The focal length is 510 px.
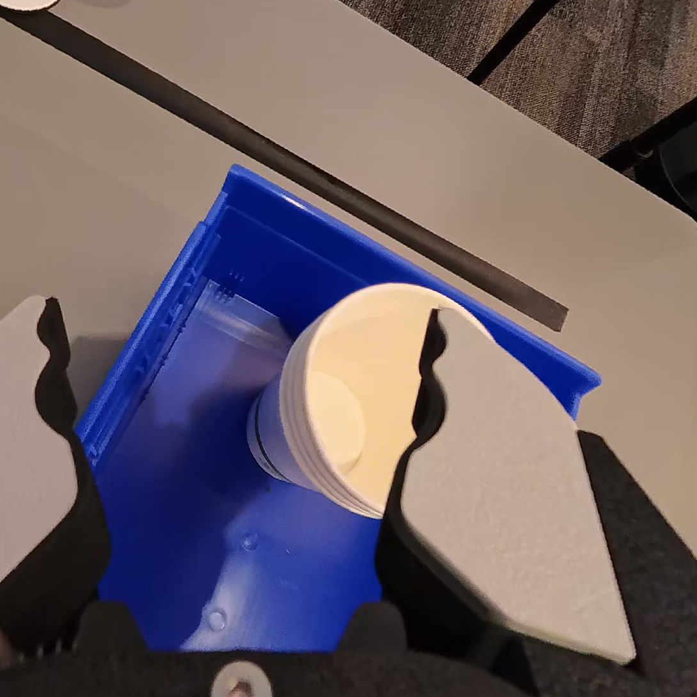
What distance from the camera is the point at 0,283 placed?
0.26 metres

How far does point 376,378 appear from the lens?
0.23 m

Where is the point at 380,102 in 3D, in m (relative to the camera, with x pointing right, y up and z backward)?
(0.019, 0.195, -0.417)

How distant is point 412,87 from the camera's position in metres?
0.43

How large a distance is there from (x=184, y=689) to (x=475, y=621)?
36mm

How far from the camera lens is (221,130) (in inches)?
13.74

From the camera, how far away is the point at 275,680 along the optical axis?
0.05 metres

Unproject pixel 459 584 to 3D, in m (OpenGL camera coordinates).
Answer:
(0.012, -0.029, -0.068)

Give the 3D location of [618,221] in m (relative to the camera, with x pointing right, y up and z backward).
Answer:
(0.218, 0.108, -0.493)

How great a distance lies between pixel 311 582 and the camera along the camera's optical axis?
29.9 cm

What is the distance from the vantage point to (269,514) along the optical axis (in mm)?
297

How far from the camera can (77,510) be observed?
64 millimetres

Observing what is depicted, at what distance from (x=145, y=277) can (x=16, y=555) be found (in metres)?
0.27

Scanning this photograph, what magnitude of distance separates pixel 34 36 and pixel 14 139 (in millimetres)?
81

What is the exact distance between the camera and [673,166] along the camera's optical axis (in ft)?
5.56
